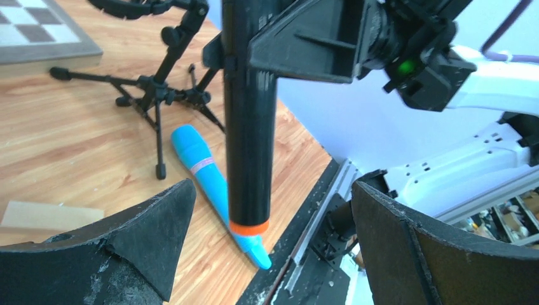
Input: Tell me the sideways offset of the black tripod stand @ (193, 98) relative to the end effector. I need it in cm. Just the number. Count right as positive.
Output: -13.7
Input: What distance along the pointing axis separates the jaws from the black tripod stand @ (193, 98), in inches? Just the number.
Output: 11.3
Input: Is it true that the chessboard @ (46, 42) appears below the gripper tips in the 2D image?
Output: No
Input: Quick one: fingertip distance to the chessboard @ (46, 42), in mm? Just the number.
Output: 386
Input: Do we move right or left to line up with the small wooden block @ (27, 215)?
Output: left
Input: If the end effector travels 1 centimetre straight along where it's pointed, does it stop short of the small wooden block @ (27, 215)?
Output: Yes
